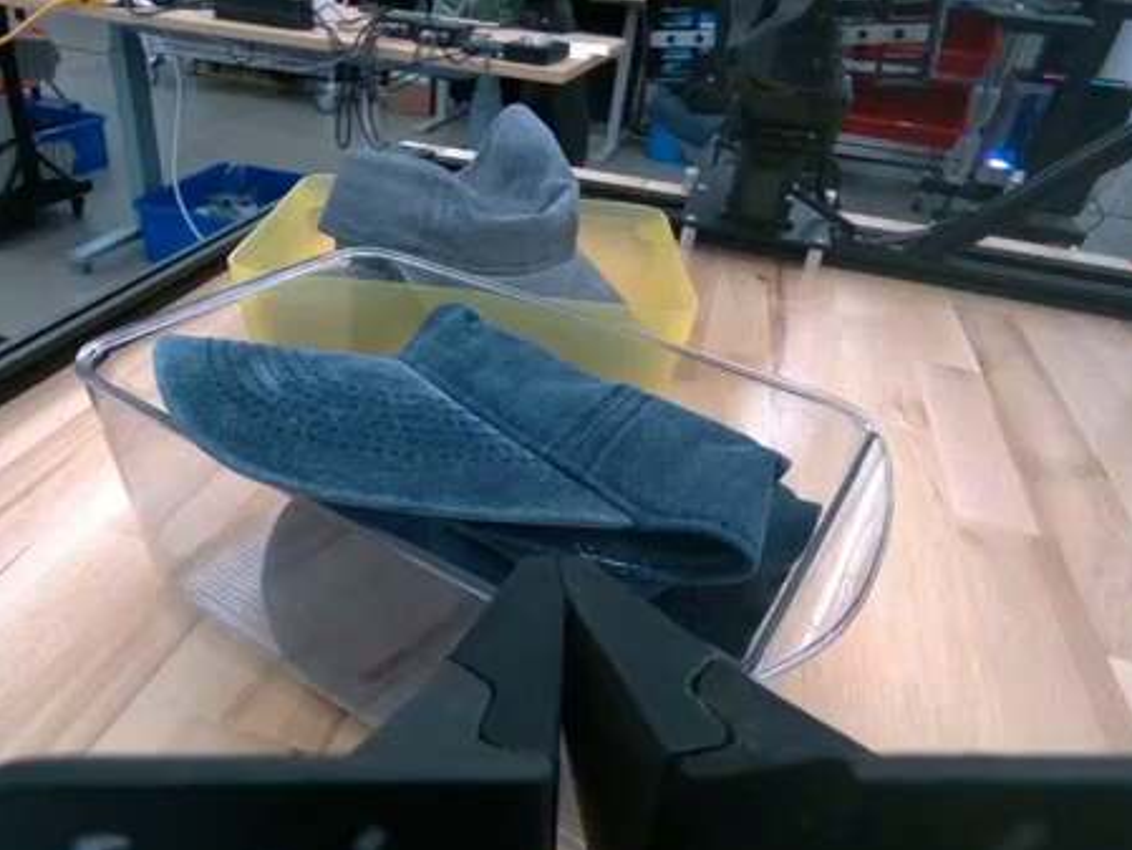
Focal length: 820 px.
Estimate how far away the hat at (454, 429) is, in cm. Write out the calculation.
Physical span ~ 16.9 cm
Edge pixels: (212, 338), (766, 547)
Span in pixels = sqrt((766 - 212)**2 + (547 - 338)**2) = 592 px
Distance from the camera = focal length * physical span / span in pixels = 820 * 16.9 / 592 = 23.4 cm
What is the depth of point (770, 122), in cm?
68.1
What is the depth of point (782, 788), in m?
0.043
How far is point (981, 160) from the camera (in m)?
3.434
